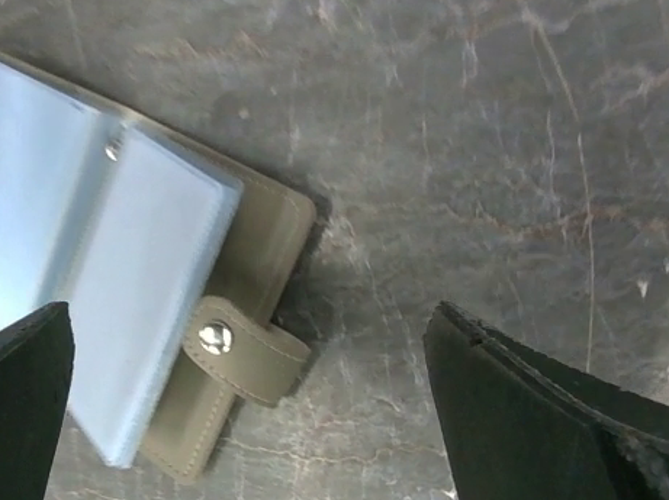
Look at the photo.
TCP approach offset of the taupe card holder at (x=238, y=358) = 0.6 centimeters
